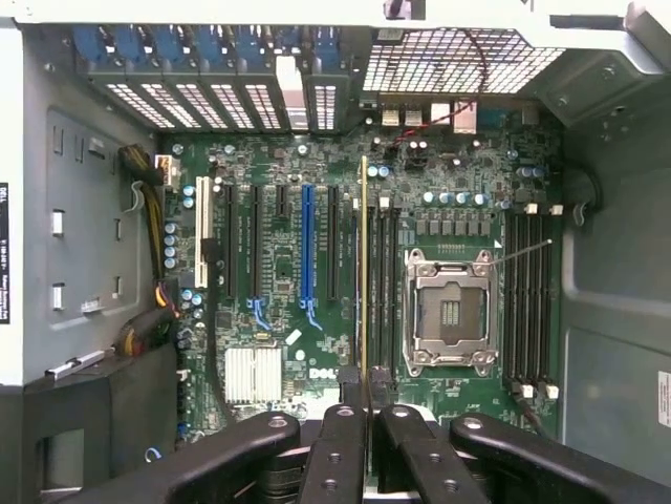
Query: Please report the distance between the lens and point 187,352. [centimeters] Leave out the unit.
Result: 33.3
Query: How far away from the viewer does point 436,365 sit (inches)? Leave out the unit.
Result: 13.2
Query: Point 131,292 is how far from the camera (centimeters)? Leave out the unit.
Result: 29.5
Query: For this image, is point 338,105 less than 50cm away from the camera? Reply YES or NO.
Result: YES
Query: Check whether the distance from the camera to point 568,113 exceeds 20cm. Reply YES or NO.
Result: YES
